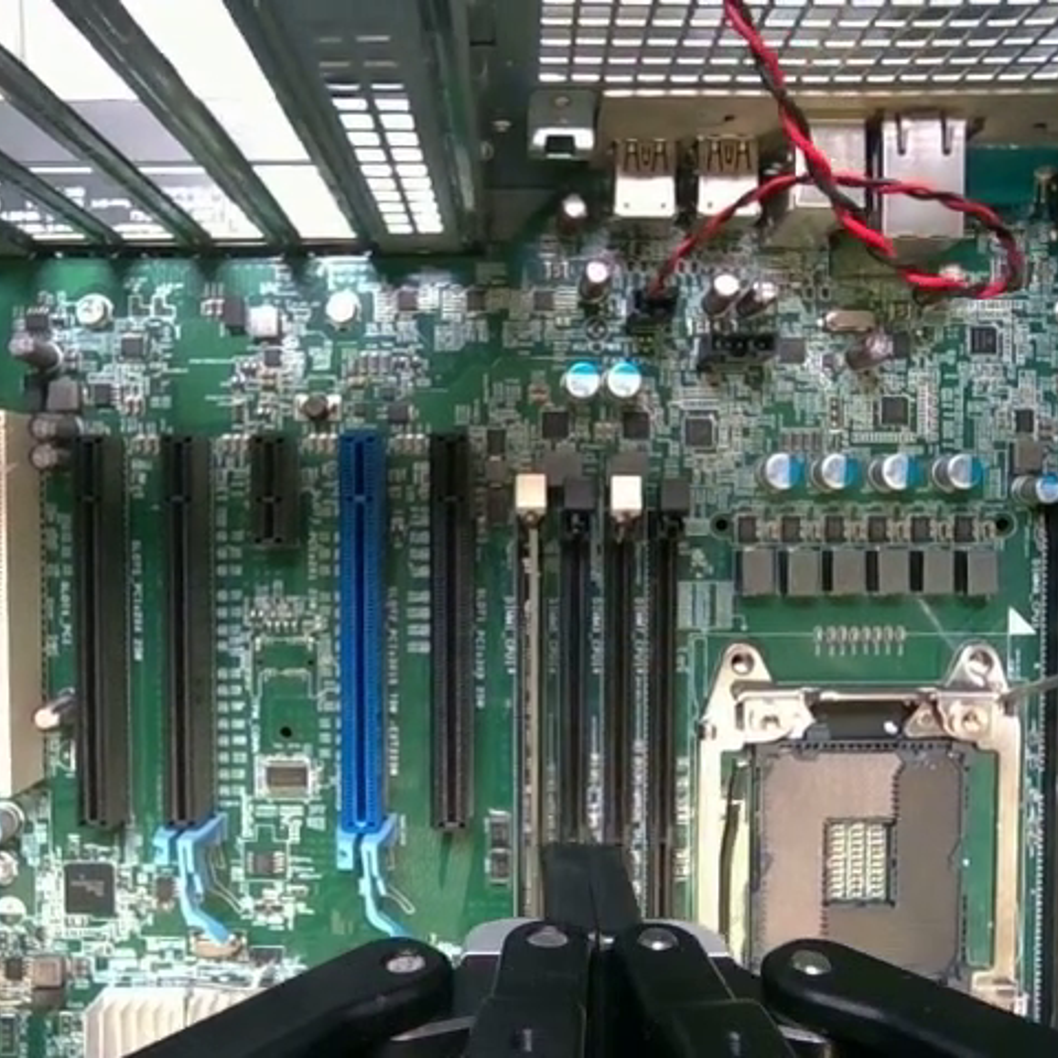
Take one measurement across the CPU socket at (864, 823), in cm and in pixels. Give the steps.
True size ≈ 7.7 cm
Opposite edges: (695, 820), (1019, 826)
Apparent size = √((1019 - 695)² + (826 - 820)²) = 324 px
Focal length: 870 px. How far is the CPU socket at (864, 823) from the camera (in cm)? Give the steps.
Distance = focal length × true size / apparent size = 870 × 7.7 / 324 = 20.7 cm
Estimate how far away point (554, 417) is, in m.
0.202
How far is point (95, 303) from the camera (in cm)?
20.2
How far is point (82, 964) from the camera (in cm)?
20.6
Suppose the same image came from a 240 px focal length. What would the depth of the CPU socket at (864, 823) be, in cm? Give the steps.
Distance = focal length × true size / apparent size = 240 × 7.7 / 324 = 5.7 cm
